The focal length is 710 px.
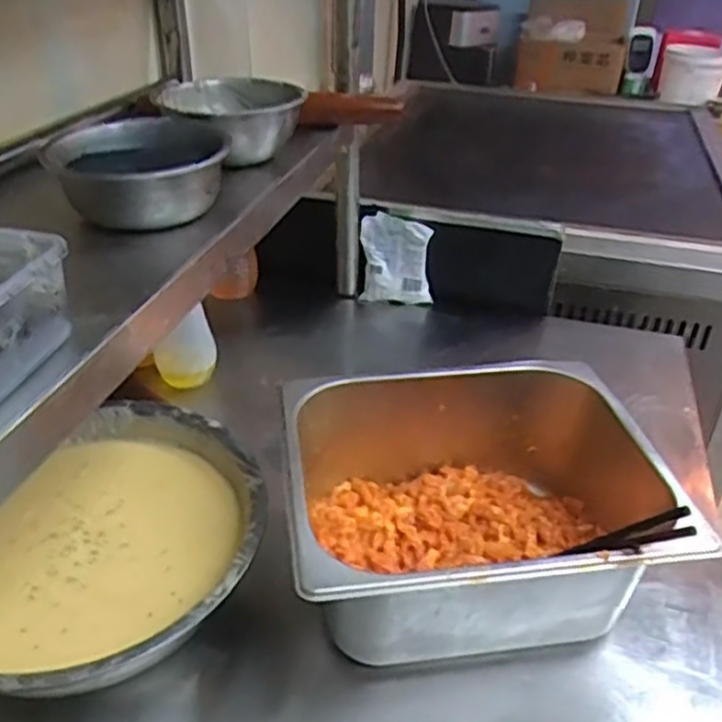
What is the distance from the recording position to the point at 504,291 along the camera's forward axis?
1.15 metres

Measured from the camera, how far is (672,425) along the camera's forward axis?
89.3 centimetres

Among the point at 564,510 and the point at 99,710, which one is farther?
the point at 564,510

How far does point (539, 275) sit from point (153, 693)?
801mm

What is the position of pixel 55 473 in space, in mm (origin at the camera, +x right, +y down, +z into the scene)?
(-305, 112, 712)

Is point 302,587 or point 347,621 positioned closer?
point 302,587

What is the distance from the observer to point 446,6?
8.709ft

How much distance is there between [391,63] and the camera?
2.50 meters

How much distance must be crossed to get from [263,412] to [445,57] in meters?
2.03

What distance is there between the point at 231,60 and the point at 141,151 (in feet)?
2.20

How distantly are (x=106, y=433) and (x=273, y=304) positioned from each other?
16.59 inches

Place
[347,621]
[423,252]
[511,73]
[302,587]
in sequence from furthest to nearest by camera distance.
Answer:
[511,73] → [423,252] → [347,621] → [302,587]

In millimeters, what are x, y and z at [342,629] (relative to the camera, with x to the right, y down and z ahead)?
(-15, 220, 582)

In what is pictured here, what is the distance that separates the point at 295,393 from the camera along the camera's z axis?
68.3 centimetres

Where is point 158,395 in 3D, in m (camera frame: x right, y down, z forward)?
(-0.267, 0.045, 0.940)

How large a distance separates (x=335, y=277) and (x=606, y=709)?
740 millimetres

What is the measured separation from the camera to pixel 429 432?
2.489 ft

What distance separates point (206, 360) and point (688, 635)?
0.63 metres

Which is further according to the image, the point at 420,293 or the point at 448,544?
the point at 420,293

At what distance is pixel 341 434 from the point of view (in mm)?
746

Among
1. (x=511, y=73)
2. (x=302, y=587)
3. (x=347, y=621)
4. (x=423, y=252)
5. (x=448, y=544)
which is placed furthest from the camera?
(x=511, y=73)

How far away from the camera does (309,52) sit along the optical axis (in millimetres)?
1638

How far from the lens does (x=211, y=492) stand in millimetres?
691
